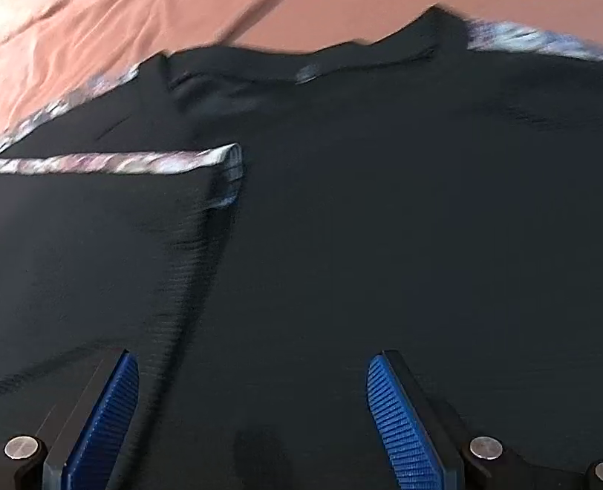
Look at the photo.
### Compare the shirt at (408,224) with point (330,4): which one is closer to the camera?
A. the shirt at (408,224)
B. point (330,4)
A.

### Can you tell how far point (185,387) is from the camera?
A. 4.5in
B. 6.4in
C. 12.7in
D. 9.0in
B.

### From this vantage point, how far off is point (404,431)?
A. 13.9in
B. 1.7in
C. 6.9in
D. 3.4in
D.

### Point (471,468) is it farther from camera than point (498,428)?
A. Yes
B. No
B.

### From where this photo was taken, how far away is point (407,235)?
A. 7.2in
B. 12.9in
A.

### Camera-to-point (419,338) range?
A. 1.9in
B. 3.4in
C. 6.3in
C.

